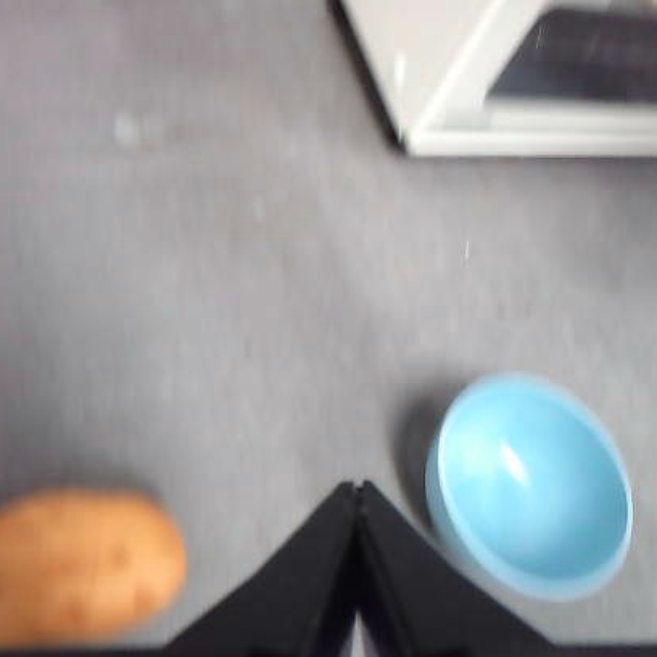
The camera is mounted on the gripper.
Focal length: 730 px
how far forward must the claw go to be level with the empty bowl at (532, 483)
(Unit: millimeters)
about 288 millimeters

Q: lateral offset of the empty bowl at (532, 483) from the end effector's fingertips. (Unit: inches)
right: 4.2 inches

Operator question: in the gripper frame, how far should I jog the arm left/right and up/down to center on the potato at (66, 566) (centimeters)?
left: 11.6 centimeters and down: 11.0 centimeters

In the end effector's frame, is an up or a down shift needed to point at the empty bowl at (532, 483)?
down

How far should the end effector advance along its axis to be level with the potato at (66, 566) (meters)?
about 0.141 meters

